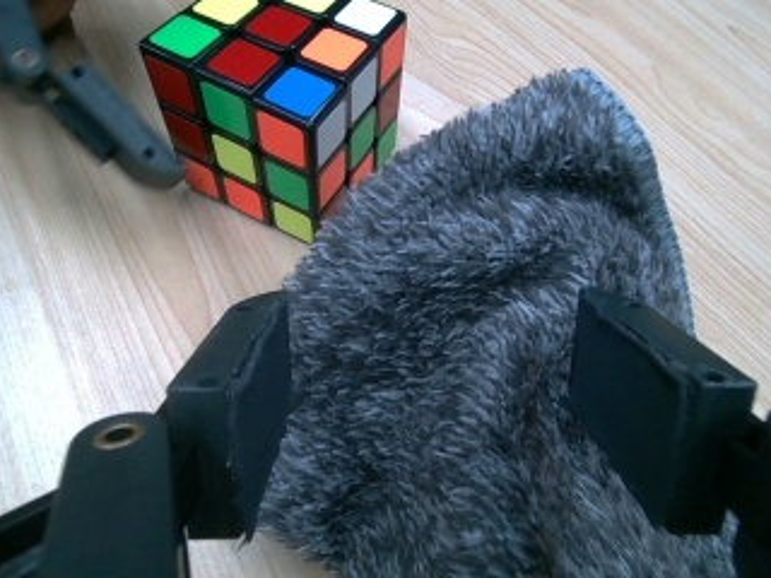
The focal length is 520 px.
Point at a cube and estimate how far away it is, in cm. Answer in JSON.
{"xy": [275, 71], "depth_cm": 14.0}
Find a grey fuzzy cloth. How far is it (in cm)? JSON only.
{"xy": [442, 478], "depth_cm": 10.5}
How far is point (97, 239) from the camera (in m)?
0.17
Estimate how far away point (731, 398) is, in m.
0.06
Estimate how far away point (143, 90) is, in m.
0.21
